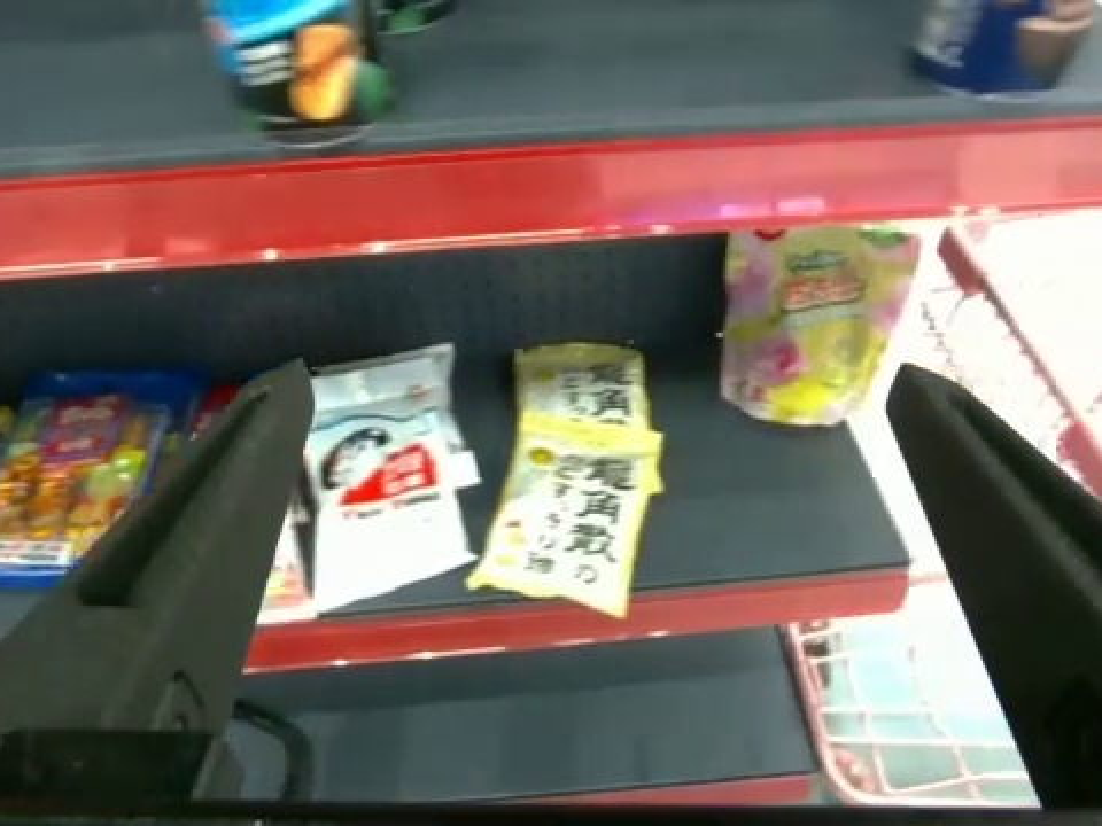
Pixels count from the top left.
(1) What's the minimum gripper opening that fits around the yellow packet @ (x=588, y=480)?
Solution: 12.2 cm
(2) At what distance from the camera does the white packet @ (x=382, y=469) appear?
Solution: 68.1 cm
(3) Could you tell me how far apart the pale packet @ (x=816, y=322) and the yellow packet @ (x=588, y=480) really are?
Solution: 25.8 cm
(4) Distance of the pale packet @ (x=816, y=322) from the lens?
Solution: 70.7 cm
